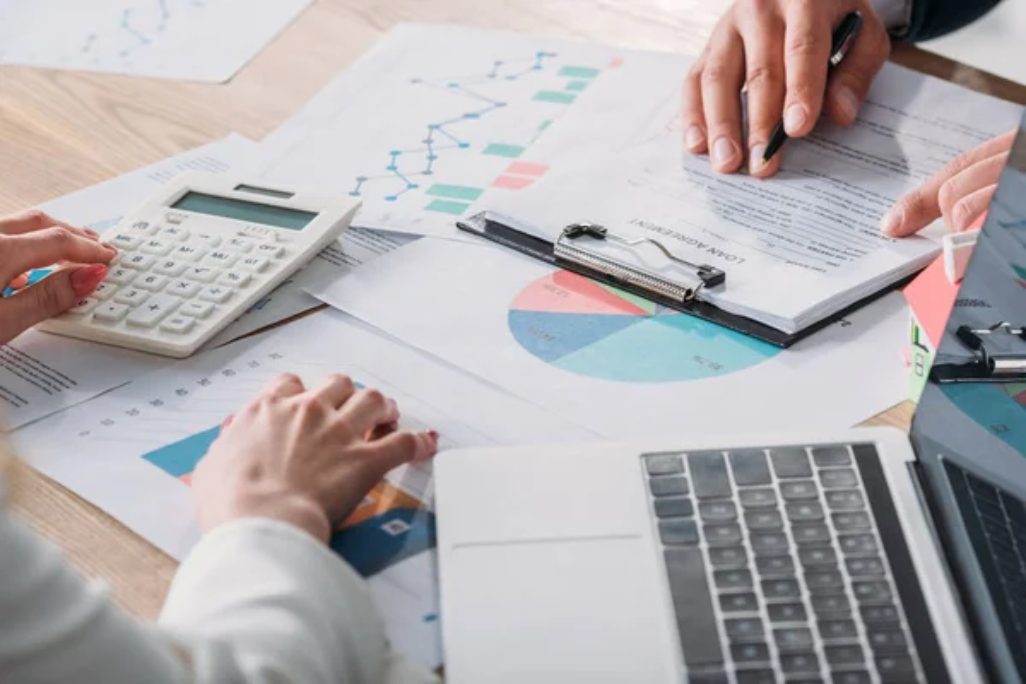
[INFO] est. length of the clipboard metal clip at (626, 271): 92 mm
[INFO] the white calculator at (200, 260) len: 179 mm
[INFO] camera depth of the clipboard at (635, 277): 1027 mm
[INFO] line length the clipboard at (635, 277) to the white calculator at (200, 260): 232 mm
